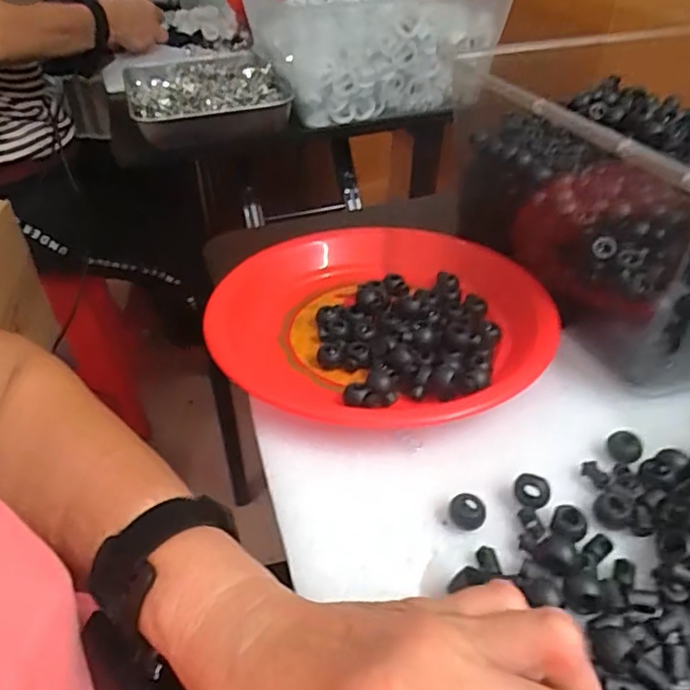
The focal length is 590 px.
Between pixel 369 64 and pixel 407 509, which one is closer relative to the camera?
pixel 407 509

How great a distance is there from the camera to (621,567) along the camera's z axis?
0.906 ft

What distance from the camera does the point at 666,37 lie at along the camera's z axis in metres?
0.529

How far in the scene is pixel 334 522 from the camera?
30.3 cm

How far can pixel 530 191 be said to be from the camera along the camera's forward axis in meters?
0.417

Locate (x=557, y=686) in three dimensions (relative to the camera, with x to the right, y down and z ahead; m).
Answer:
(0.070, 0.112, 0.200)

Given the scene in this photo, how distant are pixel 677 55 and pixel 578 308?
1.049 ft

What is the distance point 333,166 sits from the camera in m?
0.846

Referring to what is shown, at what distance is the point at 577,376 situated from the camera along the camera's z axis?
0.388 meters

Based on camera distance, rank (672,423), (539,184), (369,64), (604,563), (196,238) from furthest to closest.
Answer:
1. (196,238)
2. (369,64)
3. (539,184)
4. (672,423)
5. (604,563)

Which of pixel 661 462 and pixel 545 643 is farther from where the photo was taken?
pixel 661 462

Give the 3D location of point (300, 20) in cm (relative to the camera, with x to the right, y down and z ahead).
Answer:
(-5.4, -38.3, 68.6)

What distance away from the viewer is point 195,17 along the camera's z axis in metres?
1.019

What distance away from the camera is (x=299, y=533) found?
11.79 inches

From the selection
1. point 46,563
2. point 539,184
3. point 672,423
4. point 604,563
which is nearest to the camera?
point 46,563

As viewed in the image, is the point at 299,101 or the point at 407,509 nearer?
the point at 407,509

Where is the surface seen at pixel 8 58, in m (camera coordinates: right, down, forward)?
(-0.445, -0.379, 0.747)

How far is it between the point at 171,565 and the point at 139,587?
1.6 cm

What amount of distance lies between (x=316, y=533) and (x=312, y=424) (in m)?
0.066

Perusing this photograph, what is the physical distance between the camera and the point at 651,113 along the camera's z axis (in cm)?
46.4

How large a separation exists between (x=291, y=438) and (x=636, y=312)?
0.769 ft

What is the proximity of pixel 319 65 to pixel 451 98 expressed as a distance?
0.200 m

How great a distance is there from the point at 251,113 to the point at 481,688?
0.631 meters
